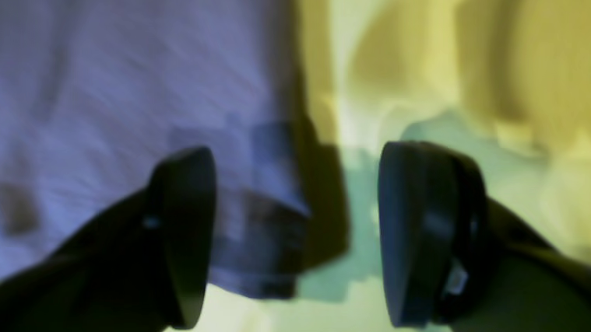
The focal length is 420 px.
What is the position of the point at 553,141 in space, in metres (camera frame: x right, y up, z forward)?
(0.078, 0.007, 0.125)

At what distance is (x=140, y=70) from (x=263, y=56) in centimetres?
4.5

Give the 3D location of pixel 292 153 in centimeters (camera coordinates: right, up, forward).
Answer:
(-0.1, 0.4, 14.4)

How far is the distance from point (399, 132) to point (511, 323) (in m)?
0.076

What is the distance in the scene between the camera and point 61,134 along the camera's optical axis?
166 millimetres

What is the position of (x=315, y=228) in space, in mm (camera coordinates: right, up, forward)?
(8, -24, 156)

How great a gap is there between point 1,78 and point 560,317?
0.645ft

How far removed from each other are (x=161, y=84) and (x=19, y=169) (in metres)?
0.081

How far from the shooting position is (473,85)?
0.415ft

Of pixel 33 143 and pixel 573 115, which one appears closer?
pixel 573 115

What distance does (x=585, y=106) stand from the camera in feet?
0.395

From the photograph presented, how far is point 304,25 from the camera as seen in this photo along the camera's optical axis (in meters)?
0.133

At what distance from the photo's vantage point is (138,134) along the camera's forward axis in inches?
6.16

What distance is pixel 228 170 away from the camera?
0.489 feet

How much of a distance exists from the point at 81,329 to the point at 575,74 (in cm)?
13.5

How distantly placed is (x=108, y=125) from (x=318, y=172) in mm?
80

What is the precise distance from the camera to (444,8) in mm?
121

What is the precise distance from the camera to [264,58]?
0.450ft

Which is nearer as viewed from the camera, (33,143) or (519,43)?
(519,43)

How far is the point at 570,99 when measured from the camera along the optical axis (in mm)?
121
